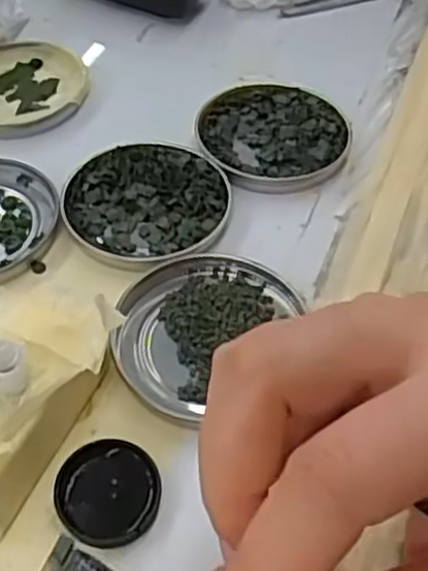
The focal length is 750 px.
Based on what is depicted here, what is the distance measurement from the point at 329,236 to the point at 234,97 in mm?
104

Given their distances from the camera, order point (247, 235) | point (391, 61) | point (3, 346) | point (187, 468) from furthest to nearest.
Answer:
1. point (391, 61)
2. point (247, 235)
3. point (187, 468)
4. point (3, 346)

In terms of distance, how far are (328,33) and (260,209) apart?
6.71 inches

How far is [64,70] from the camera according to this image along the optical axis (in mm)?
427

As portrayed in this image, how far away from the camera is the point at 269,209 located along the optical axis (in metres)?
0.361

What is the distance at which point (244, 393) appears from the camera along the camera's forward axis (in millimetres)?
158

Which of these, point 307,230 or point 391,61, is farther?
point 391,61

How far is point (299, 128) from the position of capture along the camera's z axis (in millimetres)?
385

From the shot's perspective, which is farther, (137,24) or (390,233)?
(137,24)

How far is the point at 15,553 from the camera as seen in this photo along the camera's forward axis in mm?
255

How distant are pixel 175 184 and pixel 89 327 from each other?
0.112 meters

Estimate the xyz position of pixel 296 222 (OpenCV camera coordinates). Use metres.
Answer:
(0.039, -0.030, 0.356)

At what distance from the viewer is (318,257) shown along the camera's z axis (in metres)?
0.343

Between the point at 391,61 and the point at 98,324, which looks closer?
the point at 98,324

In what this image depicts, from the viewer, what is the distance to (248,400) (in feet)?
0.520

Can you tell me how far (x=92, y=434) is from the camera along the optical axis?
28.3 cm

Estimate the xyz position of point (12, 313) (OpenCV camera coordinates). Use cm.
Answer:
(-7.5, 1.0, 27.9)

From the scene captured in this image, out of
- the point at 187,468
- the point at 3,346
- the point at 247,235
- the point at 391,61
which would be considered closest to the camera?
the point at 3,346

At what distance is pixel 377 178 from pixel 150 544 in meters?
0.205

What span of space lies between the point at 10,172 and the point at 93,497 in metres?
0.176

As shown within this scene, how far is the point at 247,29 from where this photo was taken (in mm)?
463

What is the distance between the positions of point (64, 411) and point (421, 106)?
24.3cm

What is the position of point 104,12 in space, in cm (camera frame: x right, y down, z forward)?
(-7.2, -18.1, 47.8)
